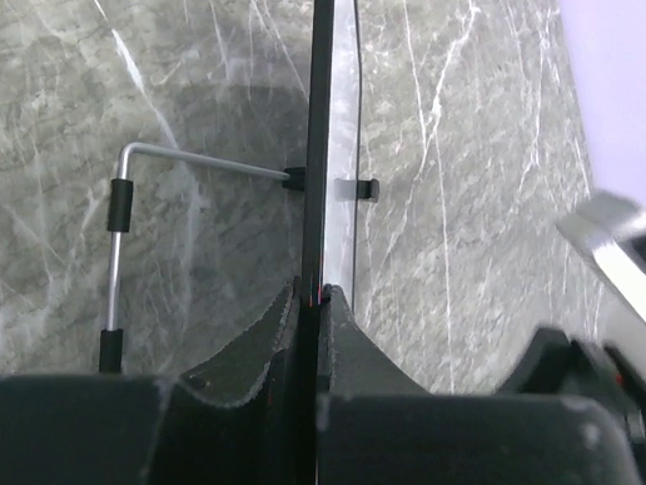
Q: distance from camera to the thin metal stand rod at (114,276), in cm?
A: ~24.8 cm
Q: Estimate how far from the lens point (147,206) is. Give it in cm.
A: ~26.1 cm
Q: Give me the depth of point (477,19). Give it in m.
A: ~0.506 m
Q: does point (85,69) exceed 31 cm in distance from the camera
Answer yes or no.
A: no
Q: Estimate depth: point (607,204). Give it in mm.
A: ~171 mm
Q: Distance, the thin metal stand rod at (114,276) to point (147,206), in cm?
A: ~4.0 cm
